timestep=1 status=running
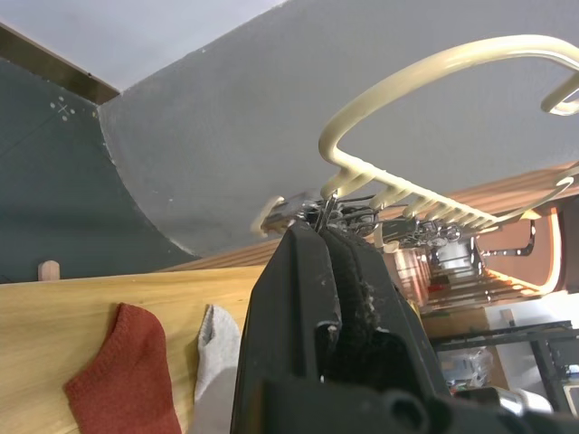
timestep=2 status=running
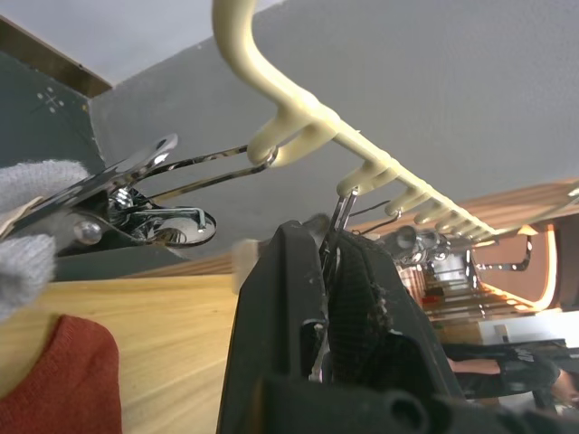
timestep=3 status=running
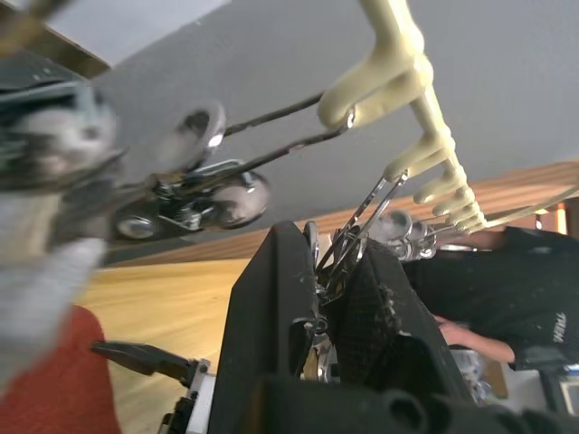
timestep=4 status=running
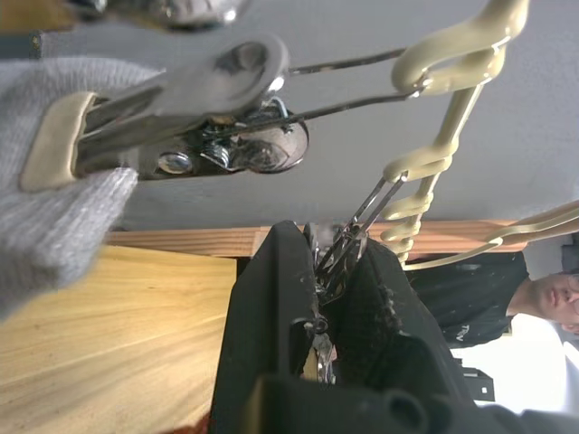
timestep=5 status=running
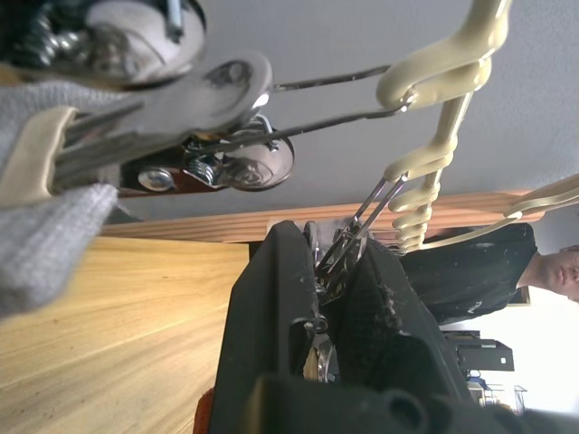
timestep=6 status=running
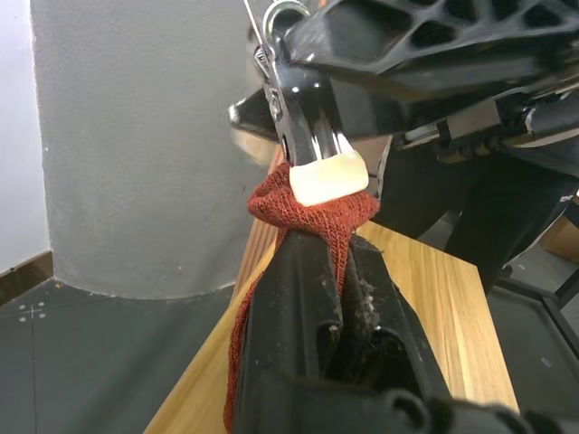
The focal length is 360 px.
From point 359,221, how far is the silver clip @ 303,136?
1.0 inches

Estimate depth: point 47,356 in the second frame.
9.7 inches

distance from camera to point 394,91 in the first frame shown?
3.3 inches

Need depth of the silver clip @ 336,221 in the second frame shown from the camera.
4.2 inches

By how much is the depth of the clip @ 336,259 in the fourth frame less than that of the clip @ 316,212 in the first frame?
1.1 inches

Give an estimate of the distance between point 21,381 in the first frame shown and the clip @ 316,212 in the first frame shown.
9.4 inches

